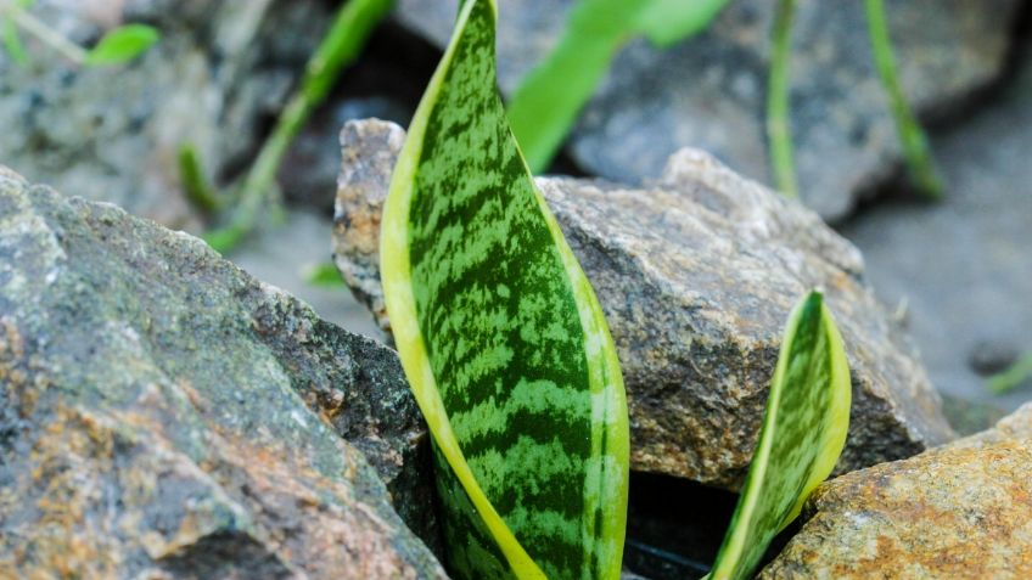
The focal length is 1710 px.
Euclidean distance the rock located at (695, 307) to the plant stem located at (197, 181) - 15 inches
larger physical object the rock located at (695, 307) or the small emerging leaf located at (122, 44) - the rock
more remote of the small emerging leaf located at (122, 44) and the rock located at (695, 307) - the small emerging leaf
